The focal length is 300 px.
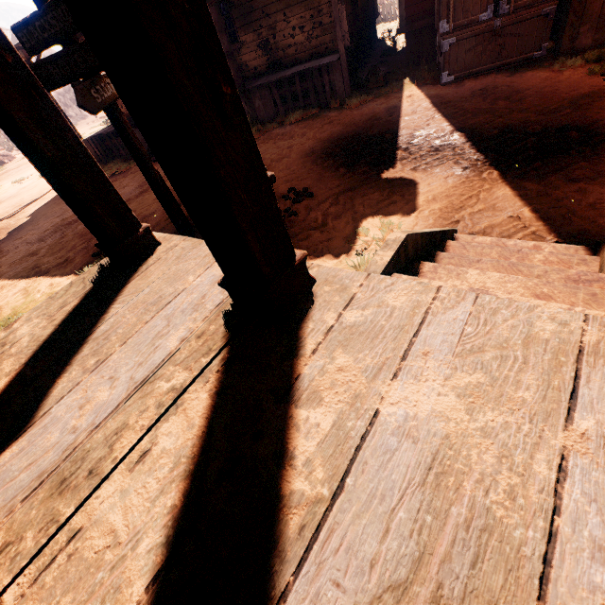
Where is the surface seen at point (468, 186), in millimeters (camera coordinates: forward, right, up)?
(3773, 2069, 1445)

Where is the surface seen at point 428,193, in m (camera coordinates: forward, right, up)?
(3.95, 1.65, 1.42)

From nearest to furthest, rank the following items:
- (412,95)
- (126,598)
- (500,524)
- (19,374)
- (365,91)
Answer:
(500,524) < (126,598) < (19,374) < (412,95) < (365,91)

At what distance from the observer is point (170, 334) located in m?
1.74

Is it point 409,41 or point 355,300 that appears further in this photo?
point 409,41

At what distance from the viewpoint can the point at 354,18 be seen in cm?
981

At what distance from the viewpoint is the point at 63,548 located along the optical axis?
3.49ft

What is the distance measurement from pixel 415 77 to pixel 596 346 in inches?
380

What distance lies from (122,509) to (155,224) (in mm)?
5731

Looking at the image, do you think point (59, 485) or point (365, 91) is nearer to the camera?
point (59, 485)

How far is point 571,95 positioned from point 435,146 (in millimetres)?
2268

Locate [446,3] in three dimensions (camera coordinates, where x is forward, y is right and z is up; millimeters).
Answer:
(6223, 2965, 6155)

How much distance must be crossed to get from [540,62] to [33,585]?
9905 millimetres

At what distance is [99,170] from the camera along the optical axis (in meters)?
2.21

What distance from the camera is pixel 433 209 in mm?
3646

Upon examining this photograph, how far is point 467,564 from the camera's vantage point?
76cm

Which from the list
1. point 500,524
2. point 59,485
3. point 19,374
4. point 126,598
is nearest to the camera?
point 500,524

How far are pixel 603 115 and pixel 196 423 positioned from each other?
6146 millimetres

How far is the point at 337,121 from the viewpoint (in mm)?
7320

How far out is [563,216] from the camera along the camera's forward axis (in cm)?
296

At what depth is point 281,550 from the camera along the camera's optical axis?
0.88 m

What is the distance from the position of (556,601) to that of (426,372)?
2.05 feet

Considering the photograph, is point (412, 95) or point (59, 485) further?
point (412, 95)
